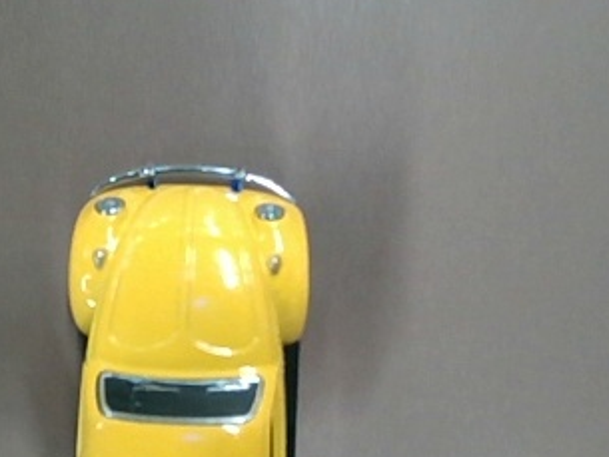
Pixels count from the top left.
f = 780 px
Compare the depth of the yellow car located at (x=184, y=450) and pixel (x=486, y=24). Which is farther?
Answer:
Pixel (x=486, y=24) is farther.
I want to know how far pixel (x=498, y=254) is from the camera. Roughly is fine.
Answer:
Around 7in.
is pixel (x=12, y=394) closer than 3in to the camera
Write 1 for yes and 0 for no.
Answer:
0
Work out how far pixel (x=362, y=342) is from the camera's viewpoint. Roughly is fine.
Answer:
The camera is 7in from pixel (x=362, y=342).
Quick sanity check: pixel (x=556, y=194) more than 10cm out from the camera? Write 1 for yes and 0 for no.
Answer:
1
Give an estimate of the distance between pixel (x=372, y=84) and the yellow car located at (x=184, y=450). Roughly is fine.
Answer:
approx 3in
